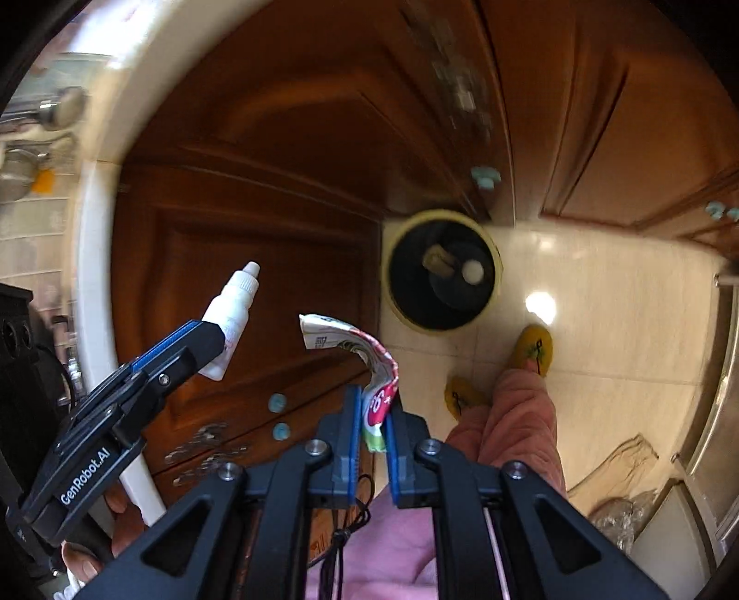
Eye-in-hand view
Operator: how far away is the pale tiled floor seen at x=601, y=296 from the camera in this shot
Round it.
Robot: 22 inches.
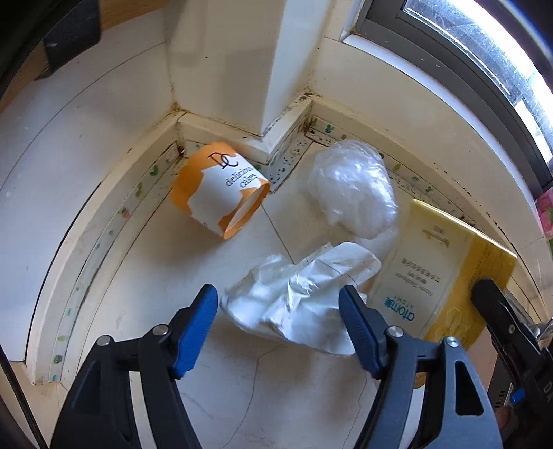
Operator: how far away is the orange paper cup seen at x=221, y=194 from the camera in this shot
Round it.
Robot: 4 inches.
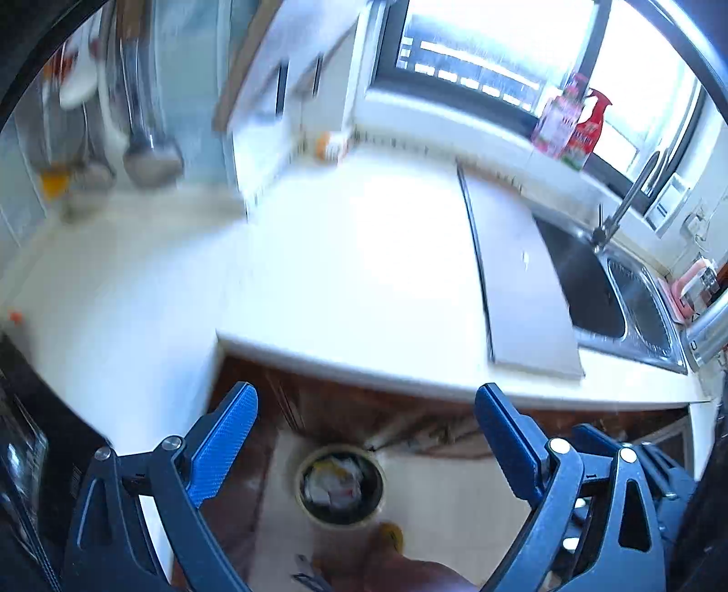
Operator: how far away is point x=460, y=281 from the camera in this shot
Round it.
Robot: 14 inches.
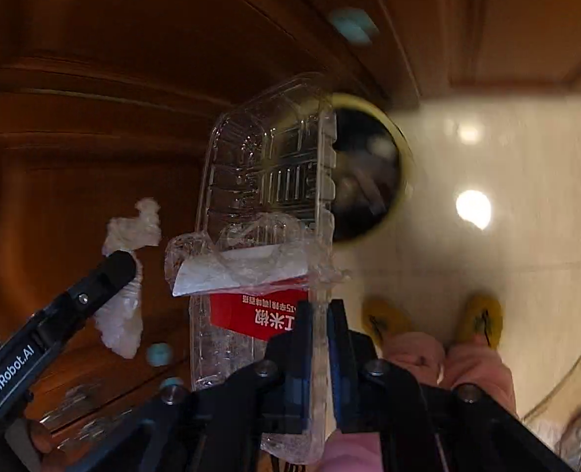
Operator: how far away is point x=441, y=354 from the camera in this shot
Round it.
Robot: 23 inches.
